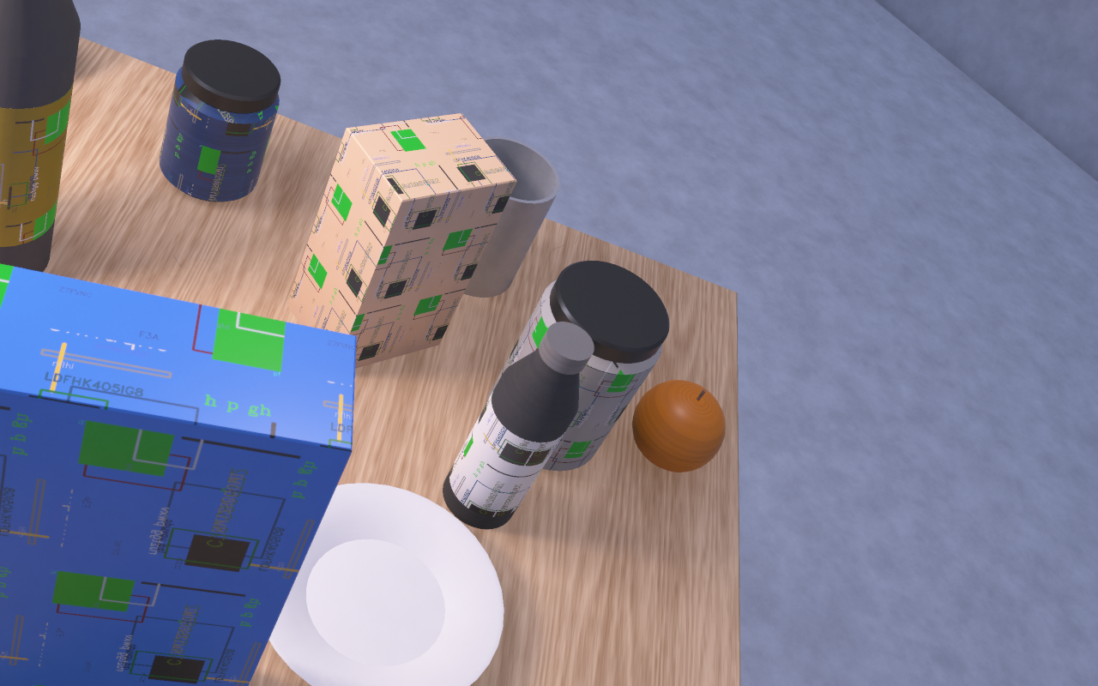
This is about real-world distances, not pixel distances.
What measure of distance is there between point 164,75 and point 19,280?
58.5 centimetres

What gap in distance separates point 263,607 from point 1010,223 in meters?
2.523

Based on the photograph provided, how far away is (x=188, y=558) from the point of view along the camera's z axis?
0.485 m

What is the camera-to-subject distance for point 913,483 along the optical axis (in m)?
1.976

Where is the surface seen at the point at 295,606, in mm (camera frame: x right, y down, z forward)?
(-146, 152, 692)

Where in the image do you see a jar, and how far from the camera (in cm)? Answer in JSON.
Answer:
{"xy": [220, 120], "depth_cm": 83.8}

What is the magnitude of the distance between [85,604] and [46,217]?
33.7 centimetres

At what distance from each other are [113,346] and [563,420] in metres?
0.335

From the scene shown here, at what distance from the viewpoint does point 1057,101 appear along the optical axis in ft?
10.012

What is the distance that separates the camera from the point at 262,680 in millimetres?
664

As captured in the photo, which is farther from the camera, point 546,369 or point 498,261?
point 498,261

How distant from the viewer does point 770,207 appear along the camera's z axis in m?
2.376

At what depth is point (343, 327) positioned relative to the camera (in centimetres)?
80.5

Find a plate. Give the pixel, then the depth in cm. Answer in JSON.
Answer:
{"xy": [390, 596], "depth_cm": 72.6}

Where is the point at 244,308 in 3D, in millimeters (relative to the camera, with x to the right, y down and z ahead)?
(-214, -24, 841)

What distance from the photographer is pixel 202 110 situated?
0.836 metres

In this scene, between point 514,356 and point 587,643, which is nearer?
point 587,643

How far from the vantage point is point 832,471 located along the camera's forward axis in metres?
1.920

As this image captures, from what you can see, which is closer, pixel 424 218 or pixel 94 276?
pixel 424 218
